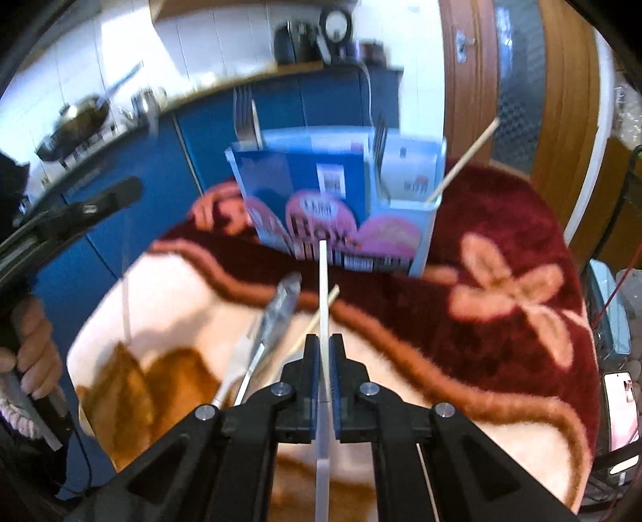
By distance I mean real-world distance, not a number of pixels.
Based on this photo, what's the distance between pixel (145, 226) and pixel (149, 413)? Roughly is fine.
Looks like 64 cm.
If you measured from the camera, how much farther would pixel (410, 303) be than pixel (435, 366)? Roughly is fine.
Approximately 4 cm.
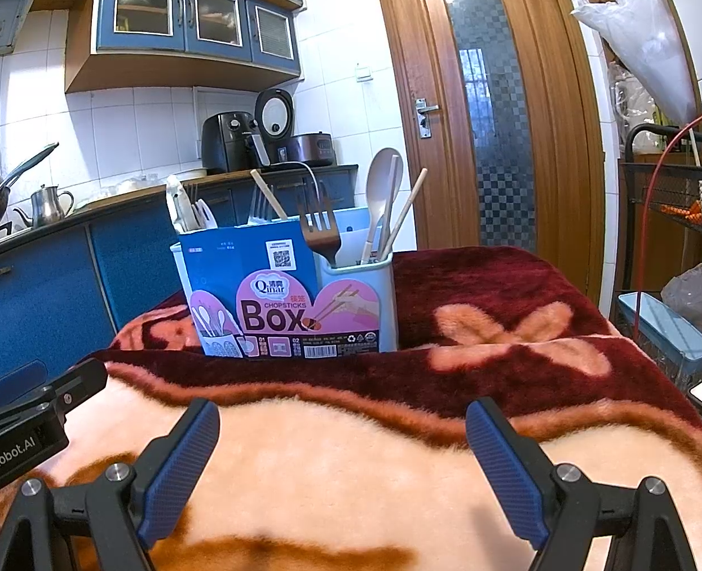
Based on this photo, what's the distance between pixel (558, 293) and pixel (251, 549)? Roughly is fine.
Looks like 35 cm.
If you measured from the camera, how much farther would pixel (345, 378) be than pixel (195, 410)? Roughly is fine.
Approximately 14 cm.
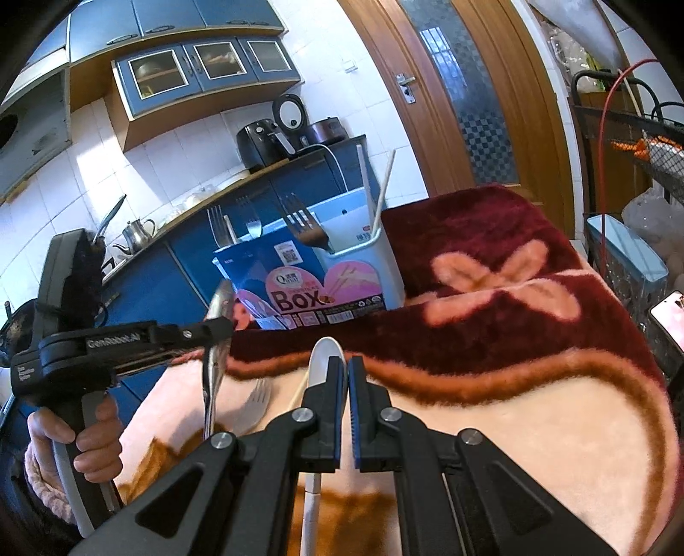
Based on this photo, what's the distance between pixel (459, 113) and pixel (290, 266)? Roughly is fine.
Looks like 133 cm.
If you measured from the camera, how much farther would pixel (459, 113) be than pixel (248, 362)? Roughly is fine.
Approximately 71 cm.
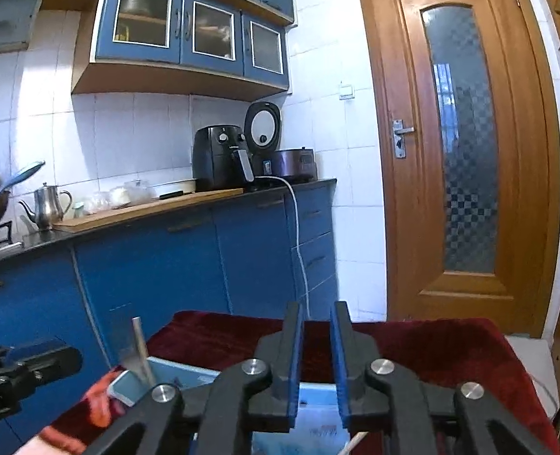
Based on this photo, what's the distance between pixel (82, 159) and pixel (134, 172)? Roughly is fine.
Looks like 26 cm.
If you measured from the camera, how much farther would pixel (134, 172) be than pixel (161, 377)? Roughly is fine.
Approximately 95 cm.
